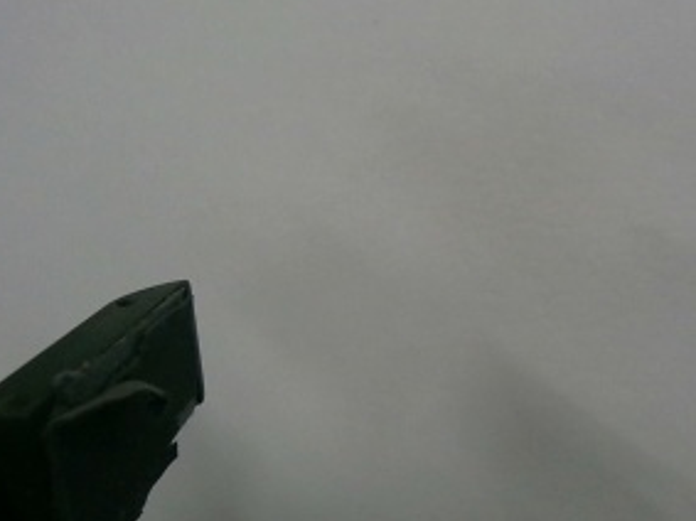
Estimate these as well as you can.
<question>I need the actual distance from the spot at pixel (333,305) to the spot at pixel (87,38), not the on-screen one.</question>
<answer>15.9 cm</answer>
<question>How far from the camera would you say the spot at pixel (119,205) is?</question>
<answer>19.6 cm</answer>
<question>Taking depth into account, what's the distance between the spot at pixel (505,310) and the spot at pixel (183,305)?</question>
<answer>10.1 cm</answer>
